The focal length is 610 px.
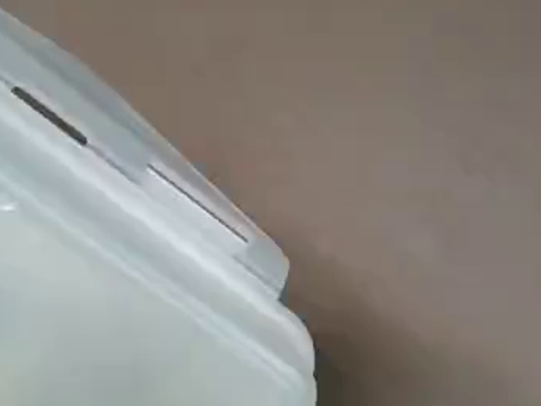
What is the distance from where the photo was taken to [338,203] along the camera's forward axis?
300 mm

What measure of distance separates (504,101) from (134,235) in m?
0.22

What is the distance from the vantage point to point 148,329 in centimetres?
24.8

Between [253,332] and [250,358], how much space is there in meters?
0.02

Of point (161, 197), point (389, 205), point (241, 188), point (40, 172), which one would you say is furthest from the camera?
point (389, 205)

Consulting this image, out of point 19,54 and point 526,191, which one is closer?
point 19,54

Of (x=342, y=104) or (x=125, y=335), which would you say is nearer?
(x=125, y=335)

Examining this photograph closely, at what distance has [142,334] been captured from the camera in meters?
0.25

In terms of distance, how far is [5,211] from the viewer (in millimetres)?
245

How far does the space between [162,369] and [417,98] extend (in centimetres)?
17.2

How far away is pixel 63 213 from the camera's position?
150mm

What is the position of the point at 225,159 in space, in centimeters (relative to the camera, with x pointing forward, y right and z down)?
(28.2, -2.1, -1.9)

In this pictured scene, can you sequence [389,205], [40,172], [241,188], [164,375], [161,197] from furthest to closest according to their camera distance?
[389,205] → [241,188] → [164,375] → [161,197] → [40,172]

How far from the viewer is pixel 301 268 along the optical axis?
29.8 cm

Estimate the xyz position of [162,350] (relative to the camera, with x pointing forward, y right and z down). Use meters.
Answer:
(0.244, -0.044, 0.061)

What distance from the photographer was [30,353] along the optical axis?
253mm

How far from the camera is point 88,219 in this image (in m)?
0.15

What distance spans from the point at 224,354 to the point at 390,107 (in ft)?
0.50

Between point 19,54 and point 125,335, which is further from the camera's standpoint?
point 125,335

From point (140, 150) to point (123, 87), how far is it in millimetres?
102

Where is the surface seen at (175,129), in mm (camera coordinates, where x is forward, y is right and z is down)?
(274, -43, -32)

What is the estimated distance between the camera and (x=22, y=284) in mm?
249

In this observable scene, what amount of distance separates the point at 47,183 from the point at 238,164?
141mm
